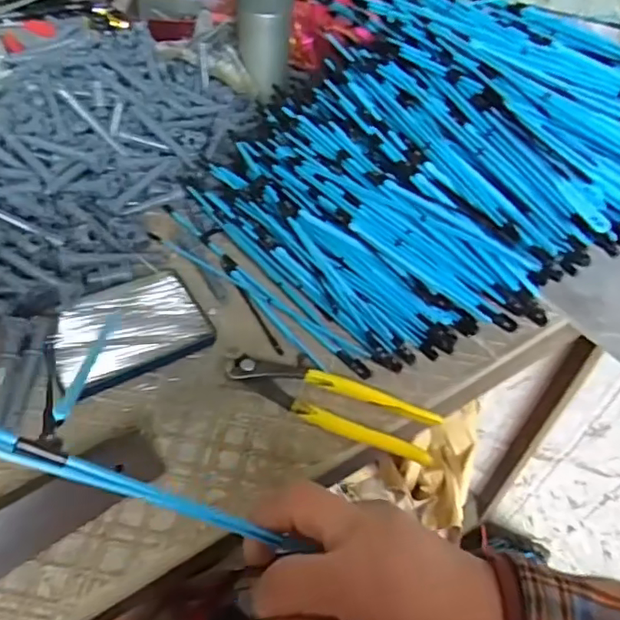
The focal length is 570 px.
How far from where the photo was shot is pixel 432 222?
0.484 metres

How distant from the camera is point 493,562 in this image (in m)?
0.276

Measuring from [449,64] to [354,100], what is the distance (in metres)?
0.090

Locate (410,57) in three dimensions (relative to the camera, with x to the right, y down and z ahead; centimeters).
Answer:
(9.3, -23.4, 52.6)

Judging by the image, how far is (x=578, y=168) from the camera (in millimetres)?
451

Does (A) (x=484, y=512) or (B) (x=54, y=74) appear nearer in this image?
(B) (x=54, y=74)

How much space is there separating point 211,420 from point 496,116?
34.3 centimetres

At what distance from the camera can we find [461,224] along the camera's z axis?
0.474 metres

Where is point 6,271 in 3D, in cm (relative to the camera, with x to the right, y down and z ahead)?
(-25.3, -3.2, 47.2)

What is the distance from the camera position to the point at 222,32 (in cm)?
70.0

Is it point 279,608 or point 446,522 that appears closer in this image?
point 279,608

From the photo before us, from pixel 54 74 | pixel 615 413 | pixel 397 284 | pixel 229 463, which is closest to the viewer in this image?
pixel 229 463

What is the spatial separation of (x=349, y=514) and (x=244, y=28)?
619 mm

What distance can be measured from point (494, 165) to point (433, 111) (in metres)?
0.079

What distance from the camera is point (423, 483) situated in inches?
35.54

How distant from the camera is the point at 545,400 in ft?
2.791

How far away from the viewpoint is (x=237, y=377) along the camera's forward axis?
1.443 feet

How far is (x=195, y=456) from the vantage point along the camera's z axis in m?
0.405

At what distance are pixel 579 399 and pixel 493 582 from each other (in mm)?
615

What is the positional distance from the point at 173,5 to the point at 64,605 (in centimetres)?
82.1

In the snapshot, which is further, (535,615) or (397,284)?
(397,284)

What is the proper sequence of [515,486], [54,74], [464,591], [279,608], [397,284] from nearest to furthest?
[279,608] < [464,591] < [397,284] < [54,74] < [515,486]

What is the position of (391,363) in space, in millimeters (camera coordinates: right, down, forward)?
(66, 43, 458)
